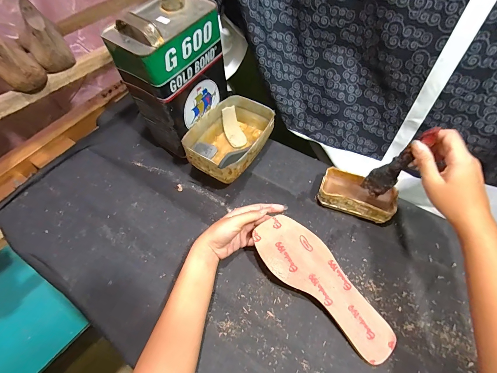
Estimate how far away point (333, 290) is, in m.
0.380
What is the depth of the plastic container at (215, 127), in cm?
53.8
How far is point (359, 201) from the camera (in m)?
0.457
